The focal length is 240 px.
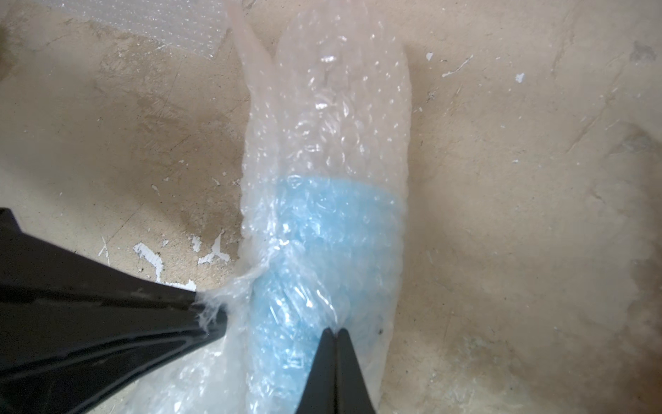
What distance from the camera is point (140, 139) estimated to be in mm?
232

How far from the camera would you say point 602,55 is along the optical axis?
181 millimetres

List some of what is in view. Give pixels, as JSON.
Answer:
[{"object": "light blue plastic goblet", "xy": [325, 223]}, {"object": "clear dimpled bubble-wrap tube", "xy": [325, 105]}]

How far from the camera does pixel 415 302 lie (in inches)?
6.48

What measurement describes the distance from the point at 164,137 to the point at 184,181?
51 millimetres

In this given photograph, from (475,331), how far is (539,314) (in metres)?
0.04

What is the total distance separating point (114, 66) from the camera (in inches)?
10.16

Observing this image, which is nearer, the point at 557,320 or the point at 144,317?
the point at 144,317

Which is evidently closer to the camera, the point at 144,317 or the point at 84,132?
the point at 144,317

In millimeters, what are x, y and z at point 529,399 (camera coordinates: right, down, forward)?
(121, 109, 144)

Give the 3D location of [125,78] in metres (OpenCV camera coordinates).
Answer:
(-0.216, -0.126, 0.252)

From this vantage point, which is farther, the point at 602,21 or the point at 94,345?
the point at 602,21

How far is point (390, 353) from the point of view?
161mm

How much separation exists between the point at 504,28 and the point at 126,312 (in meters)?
0.30

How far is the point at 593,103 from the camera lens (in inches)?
6.87

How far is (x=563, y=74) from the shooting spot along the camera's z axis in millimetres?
183

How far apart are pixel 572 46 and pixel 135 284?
31.3cm

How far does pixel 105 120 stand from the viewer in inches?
9.60
